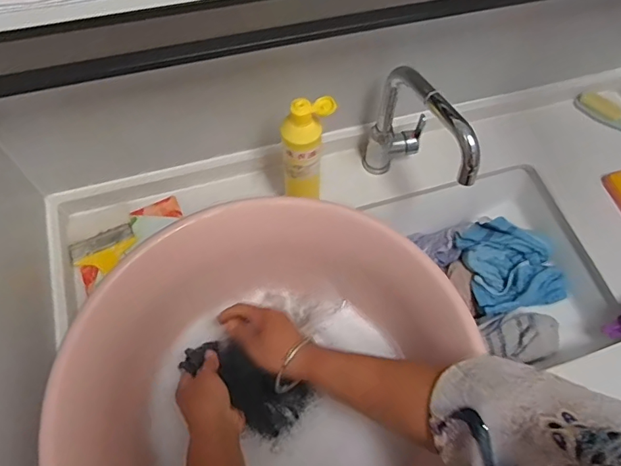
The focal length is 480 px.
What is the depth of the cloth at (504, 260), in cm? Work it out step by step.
Edge pixels: (496, 218), (525, 307)
Physical size ~ 15.7 cm
Size in pixels = sqrt((525 - 496)**2 + (307 - 218)**2) = 94 px
Depth = focal length * physical size / size in pixels = 480 * 15.7 / 94 = 80.2 cm
